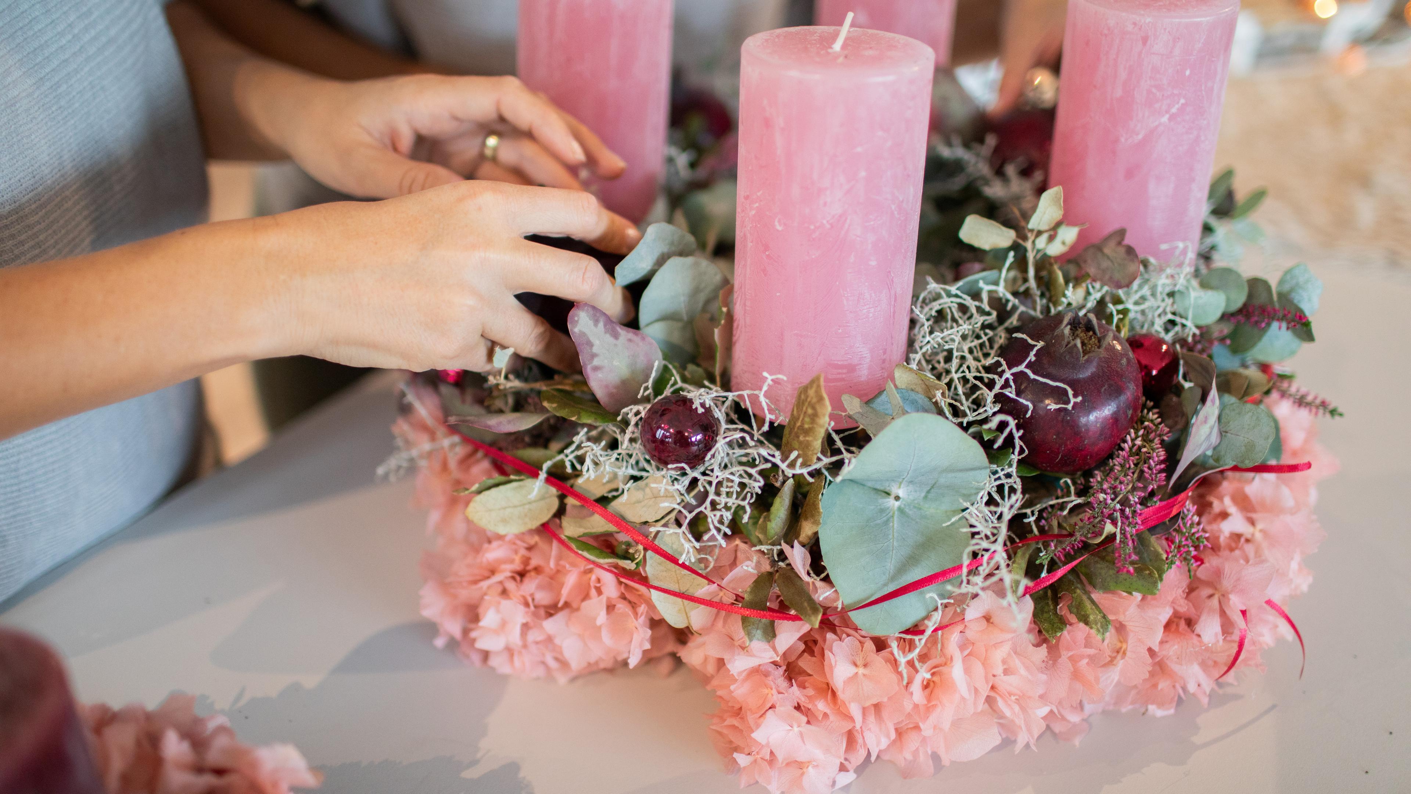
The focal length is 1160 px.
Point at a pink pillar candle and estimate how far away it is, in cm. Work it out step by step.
Location: (827, 208)
Opposite edges: (836, 30), (841, 425)
Size in the image = sqrt((841 - 836)^2 + (425 - 30)^2) = 395 px
True size: about 14.1 cm
Depth = focal length * true size / size in the image = 1160 * 14.1 / 395 = 41.4 cm
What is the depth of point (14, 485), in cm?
52.6
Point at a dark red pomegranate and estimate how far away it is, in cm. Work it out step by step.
Location: (1088, 385)
Opposite edges: (1070, 313), (1074, 472)
Size in the image = sqrt((1074 - 1070)^2 + (472 - 313)^2) = 159 px
True size: about 5.8 cm
Depth = focal length * true size / size in the image = 1160 * 5.8 / 159 = 42.3 cm
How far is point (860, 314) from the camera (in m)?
0.43
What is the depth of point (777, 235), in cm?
42.0
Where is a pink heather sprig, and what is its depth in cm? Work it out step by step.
Location: (1126, 487)
Opposite edges: (1118, 569), (1153, 411)
Size in the image = sqrt((1153 - 1118)^2 + (569 - 411)^2) = 162 px
True size: about 6.0 cm
Depth = focal length * true size / size in the image = 1160 * 6.0 / 162 = 43.0 cm
